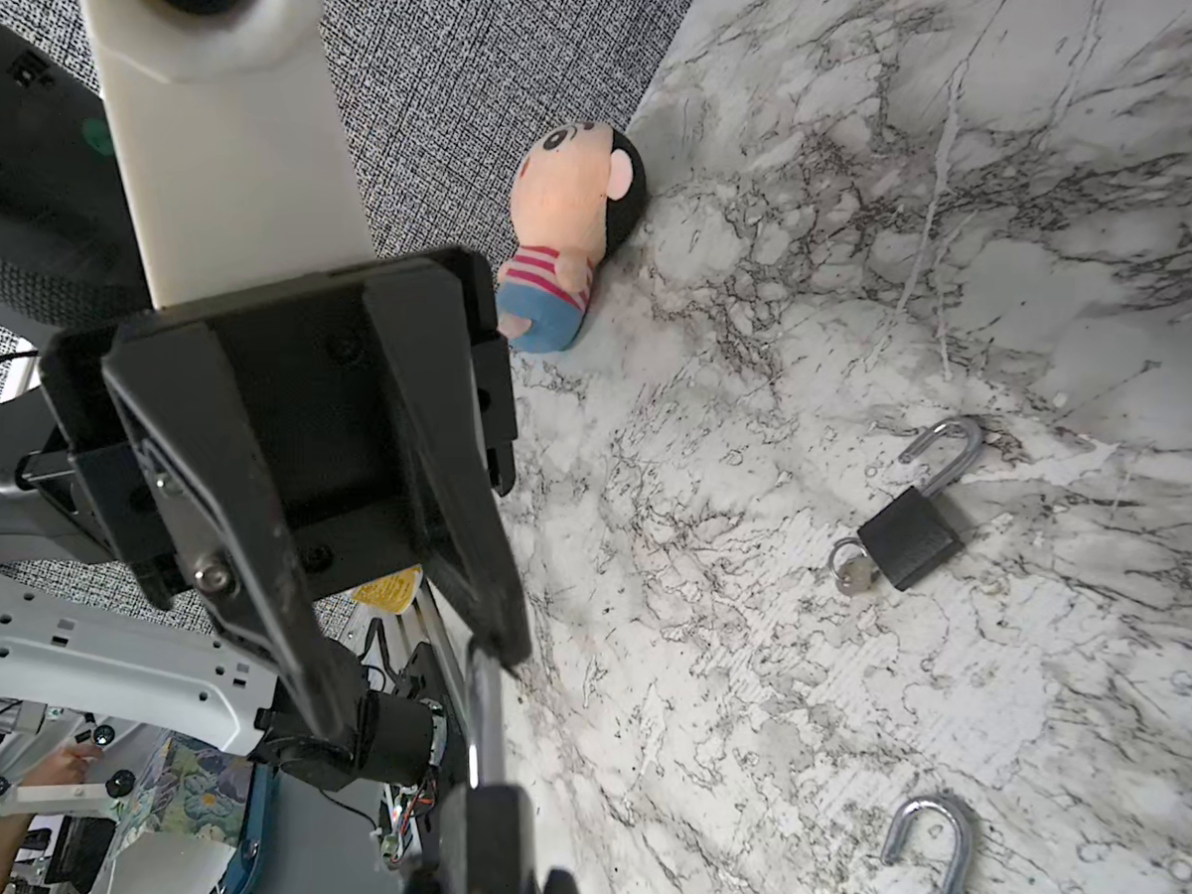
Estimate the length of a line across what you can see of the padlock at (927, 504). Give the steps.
Real span ≈ 6.9 cm
Endpoints: (886, 578), (975, 421)
Span in the image = √((975 − 886)² + (578 − 421)²) = 180 px
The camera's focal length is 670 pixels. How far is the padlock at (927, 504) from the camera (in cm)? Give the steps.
Distance = focal length × real span / span in the image = 670 × 6.9 / 180 = 25.7 cm
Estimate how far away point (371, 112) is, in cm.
63.1
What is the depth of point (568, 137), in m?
0.519
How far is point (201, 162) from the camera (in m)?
0.127
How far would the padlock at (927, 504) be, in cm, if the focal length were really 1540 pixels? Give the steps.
Distance = focal length × real span / span in the image = 1540 × 6.9 / 180 = 59.0 cm
